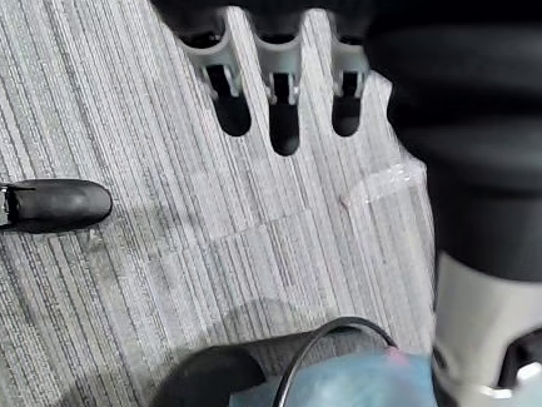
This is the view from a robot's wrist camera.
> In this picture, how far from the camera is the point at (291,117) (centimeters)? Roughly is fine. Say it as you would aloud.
Eighteen centimetres
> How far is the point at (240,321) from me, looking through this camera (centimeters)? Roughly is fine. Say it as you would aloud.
Sixty-two centimetres
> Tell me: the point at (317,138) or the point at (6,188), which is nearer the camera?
The point at (6,188)
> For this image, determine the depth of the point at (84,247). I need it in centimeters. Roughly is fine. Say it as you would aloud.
Fifty-five centimetres
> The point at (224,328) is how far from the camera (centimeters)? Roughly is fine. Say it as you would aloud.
Sixty-one centimetres
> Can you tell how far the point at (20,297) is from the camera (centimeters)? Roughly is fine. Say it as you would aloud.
Fifty-two centimetres
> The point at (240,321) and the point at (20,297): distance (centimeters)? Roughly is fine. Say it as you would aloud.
Twenty-nine centimetres
